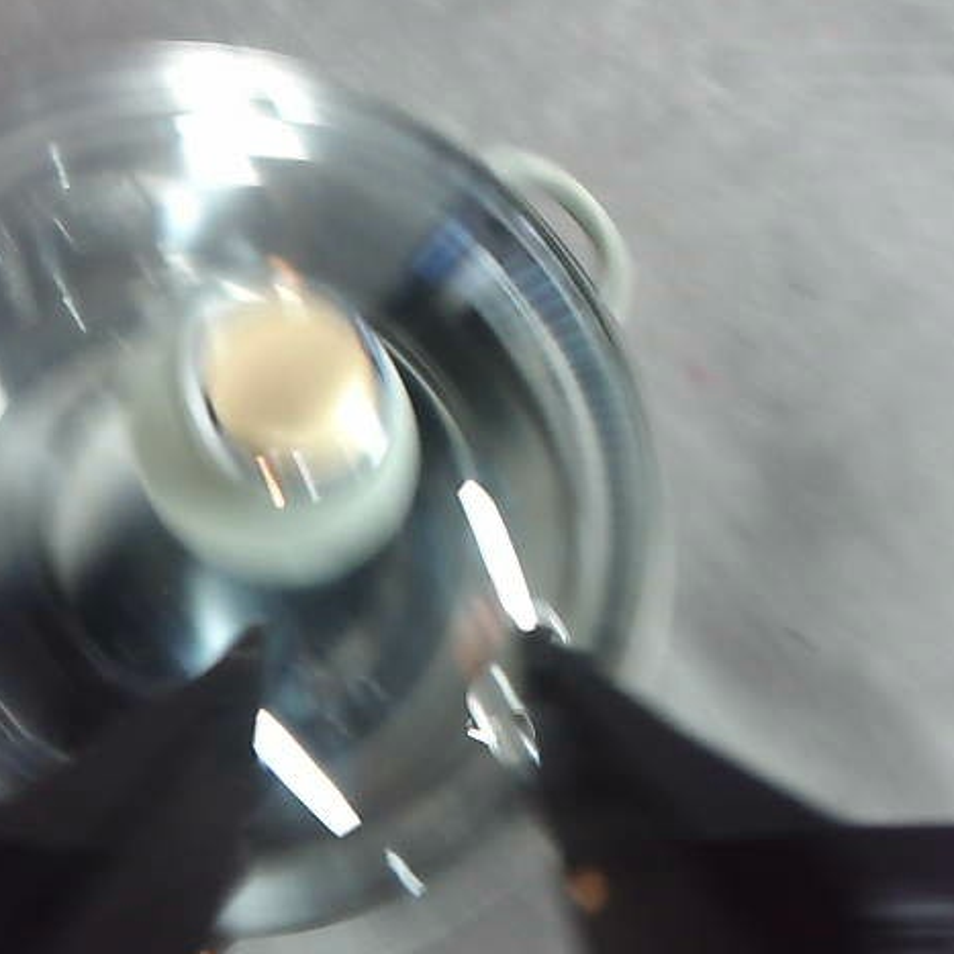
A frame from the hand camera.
hand lateral shift for the lid (inches): left 2.1
vertical fingertip jog to the lid in wrist frame (inches): up 0.8
estimated depth of the lid (inches): 8.6
